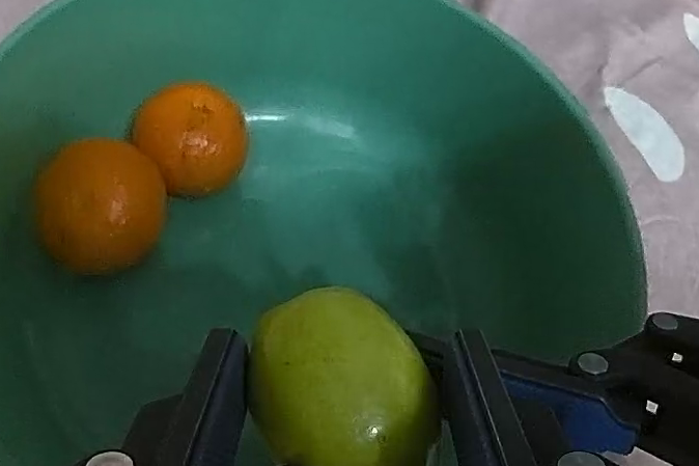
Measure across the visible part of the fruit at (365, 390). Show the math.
True size ≈ 3.6 cm
Endpoints: (251, 363), (439, 408)
Size in pixels = √((439 - 251)² + (408 - 363)²) = 193 px
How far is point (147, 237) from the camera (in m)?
0.203
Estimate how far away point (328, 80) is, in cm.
25.6
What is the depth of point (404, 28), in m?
0.236
